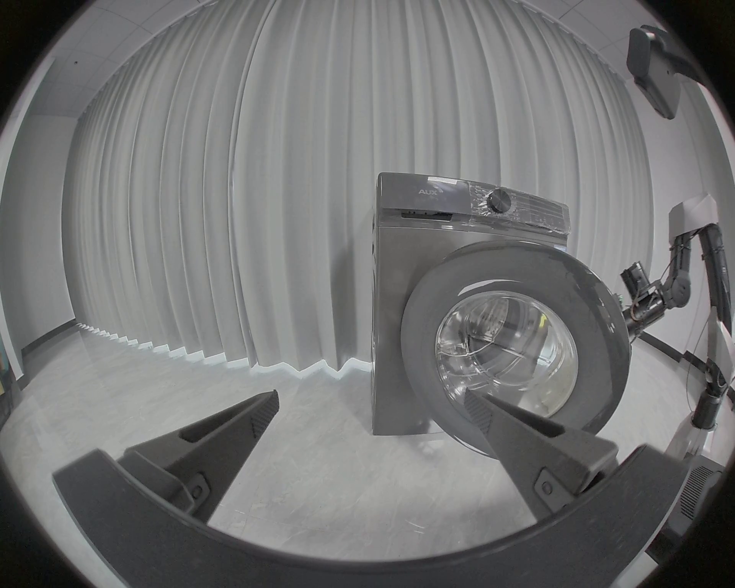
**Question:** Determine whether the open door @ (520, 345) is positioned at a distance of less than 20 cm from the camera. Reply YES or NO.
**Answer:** NO

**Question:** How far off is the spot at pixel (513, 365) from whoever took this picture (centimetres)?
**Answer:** About 55.7 cm from the camera.

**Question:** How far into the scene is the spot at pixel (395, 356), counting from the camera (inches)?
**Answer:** Depth: 21.0 in.

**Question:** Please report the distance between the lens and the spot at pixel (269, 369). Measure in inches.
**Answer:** The spot at pixel (269, 369) sits about 40.3 in away.

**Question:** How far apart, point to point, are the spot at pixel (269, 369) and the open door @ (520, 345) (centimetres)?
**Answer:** Roughly 118.9 cm.

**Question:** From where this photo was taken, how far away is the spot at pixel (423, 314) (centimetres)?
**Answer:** Depth: 45.9 cm.

